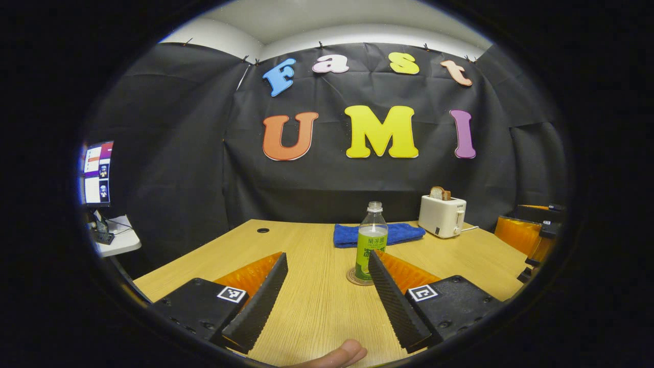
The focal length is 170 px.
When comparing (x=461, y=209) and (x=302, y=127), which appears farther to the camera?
(x=302, y=127)

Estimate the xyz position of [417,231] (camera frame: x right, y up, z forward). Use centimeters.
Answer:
(30.4, -17.0, 46.8)

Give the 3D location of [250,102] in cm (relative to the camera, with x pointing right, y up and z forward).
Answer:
(-41.9, 52.9, 72.6)

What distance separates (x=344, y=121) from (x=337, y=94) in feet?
0.56

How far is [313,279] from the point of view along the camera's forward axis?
28.9 centimetres

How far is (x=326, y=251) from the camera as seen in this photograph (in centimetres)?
42.7

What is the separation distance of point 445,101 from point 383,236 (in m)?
0.84

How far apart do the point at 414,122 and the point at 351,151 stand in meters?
0.34

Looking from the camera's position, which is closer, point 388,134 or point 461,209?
point 461,209

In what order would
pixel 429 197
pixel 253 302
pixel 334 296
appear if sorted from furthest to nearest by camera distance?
pixel 429 197 > pixel 334 296 > pixel 253 302

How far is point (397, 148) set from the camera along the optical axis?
2.054ft

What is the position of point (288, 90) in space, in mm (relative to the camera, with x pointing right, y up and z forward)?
(-198, 578, 716)

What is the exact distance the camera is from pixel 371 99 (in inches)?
24.75

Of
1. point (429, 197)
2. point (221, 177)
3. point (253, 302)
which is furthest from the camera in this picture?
point (221, 177)

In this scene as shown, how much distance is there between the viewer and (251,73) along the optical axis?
2.421ft

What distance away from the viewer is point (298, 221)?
28.36 inches

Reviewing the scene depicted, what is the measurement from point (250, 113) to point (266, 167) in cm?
36.8

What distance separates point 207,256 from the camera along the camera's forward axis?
0.32 meters

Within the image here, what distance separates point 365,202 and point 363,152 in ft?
0.77

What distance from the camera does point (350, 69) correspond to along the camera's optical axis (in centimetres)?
63.8

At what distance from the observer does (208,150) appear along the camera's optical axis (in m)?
0.62

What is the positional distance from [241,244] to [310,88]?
0.84m
